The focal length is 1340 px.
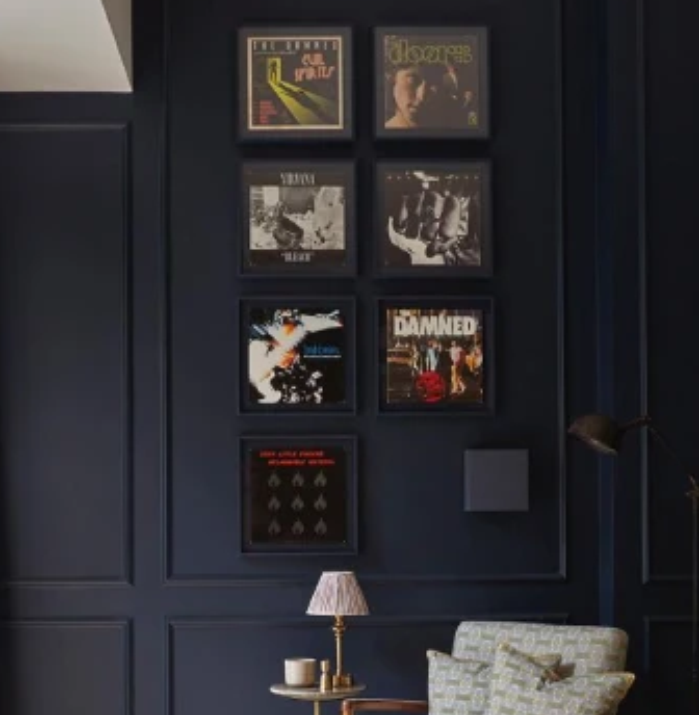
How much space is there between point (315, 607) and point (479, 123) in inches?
70.9

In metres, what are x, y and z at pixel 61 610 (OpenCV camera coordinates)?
(-1.01, 0.89, 4.59)

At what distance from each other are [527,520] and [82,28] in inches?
87.5

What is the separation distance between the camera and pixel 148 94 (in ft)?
15.7

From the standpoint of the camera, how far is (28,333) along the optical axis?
468 cm

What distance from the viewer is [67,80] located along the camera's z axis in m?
4.67

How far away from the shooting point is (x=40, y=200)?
4732 millimetres

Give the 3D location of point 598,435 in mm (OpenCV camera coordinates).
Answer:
(766, 244, 4197)

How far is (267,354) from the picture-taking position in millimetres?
4708

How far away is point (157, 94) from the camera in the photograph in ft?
15.7

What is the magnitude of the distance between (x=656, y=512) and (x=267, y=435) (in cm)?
135

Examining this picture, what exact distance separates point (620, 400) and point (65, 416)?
1.92m

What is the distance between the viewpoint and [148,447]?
184 inches

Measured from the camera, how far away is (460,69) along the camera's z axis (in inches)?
191

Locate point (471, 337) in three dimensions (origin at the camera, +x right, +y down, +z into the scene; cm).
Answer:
(42, -7, 475)

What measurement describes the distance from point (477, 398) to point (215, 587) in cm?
113

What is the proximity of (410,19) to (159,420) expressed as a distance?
1.68 m

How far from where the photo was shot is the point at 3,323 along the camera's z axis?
15.3ft
